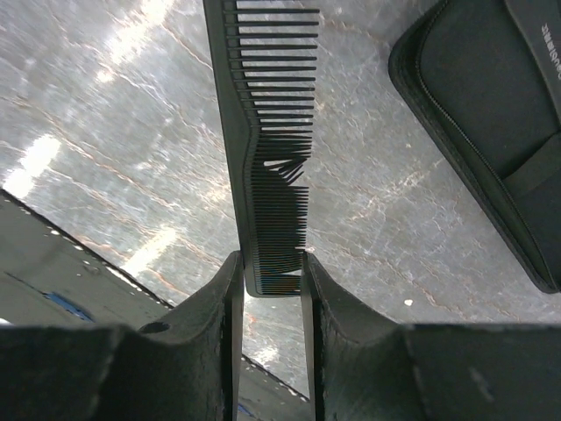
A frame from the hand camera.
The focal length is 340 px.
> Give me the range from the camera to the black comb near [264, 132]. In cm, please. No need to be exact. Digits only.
10
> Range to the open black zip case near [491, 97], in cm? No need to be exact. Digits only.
18
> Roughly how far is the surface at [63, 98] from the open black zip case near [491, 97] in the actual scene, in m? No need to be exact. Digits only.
0.24
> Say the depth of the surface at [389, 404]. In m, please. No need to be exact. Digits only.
0.04
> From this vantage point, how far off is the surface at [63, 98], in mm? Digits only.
195
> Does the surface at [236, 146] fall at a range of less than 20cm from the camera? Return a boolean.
True
